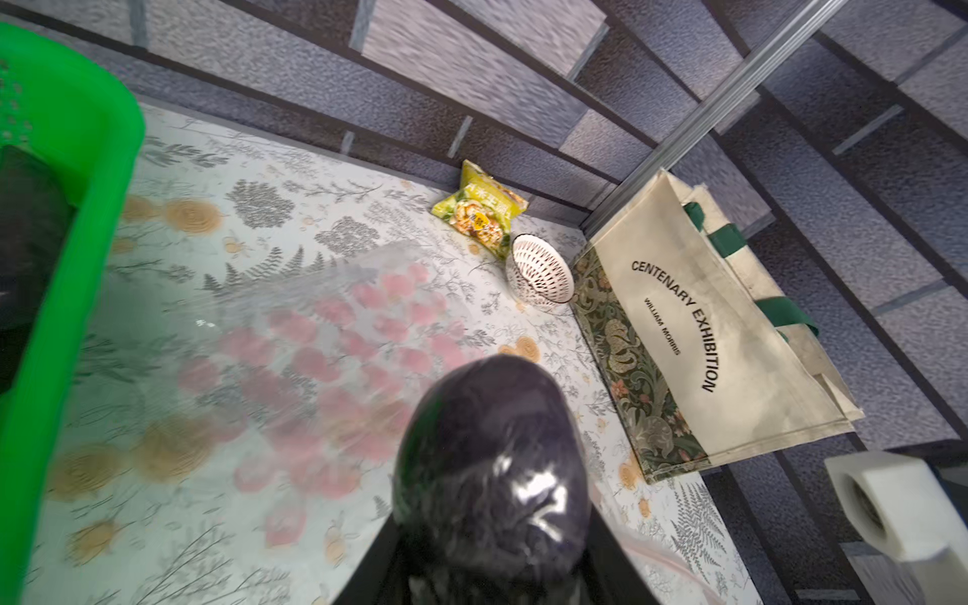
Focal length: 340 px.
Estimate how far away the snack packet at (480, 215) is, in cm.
52.1
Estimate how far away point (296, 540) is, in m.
0.24
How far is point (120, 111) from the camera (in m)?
0.22
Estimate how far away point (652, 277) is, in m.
0.47
